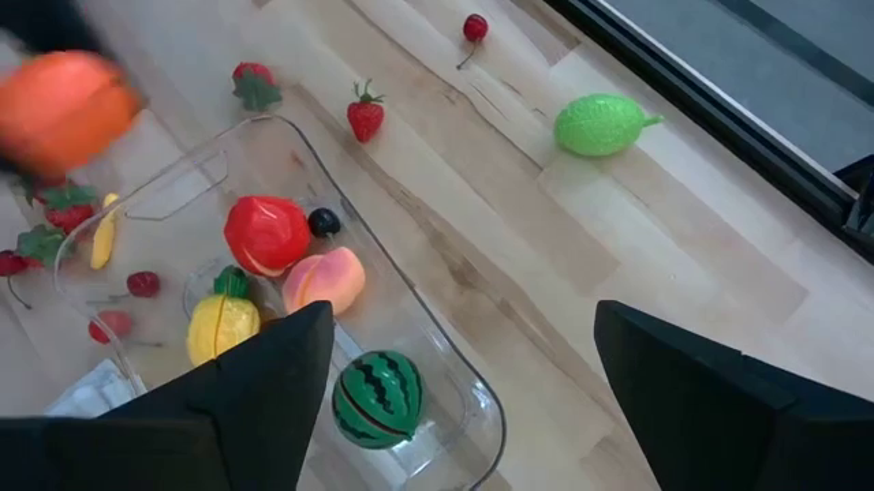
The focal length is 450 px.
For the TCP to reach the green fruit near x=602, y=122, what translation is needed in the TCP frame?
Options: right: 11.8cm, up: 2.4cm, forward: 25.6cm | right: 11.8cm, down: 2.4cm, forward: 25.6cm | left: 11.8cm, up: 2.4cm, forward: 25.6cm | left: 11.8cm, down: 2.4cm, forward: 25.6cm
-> right: 11.8cm, up: 2.4cm, forward: 25.6cm
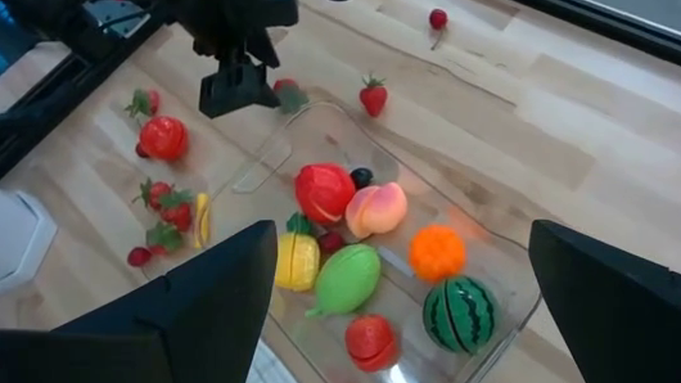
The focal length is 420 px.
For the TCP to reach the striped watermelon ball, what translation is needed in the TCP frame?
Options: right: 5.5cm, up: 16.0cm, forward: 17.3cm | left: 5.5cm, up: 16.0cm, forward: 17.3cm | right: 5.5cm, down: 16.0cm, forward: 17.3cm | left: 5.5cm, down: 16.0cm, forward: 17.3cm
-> right: 5.5cm, down: 16.0cm, forward: 17.3cm
